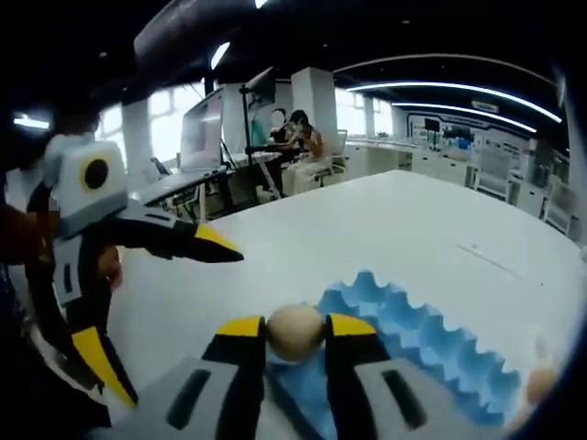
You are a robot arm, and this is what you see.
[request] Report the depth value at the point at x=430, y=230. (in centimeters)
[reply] Around 33.2 centimetres.
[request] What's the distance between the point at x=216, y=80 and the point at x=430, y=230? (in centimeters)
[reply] About 488.0 centimetres, straight-line.
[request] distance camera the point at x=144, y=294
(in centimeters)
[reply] The camera is 22.4 centimetres from the point at x=144, y=294.
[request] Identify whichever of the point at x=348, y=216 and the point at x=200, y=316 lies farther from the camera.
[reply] The point at x=348, y=216 is farther.
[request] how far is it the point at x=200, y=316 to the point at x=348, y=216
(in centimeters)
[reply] Best guess: 35.0 centimetres.
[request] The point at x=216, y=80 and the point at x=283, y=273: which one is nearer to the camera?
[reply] The point at x=283, y=273.
